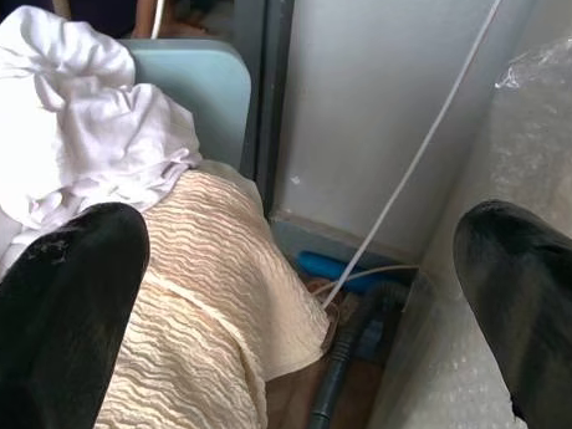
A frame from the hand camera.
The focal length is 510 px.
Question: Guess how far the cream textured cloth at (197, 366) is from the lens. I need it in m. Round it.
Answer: 0.25 meters.

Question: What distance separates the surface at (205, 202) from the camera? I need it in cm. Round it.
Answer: 33 centimeters.

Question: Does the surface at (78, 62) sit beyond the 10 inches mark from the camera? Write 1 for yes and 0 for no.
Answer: 1

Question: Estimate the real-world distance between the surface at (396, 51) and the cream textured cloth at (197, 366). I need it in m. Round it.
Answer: 0.67 meters.

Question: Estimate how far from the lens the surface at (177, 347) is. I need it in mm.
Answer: 256 millimeters.

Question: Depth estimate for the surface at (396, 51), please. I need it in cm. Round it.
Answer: 78 centimeters.

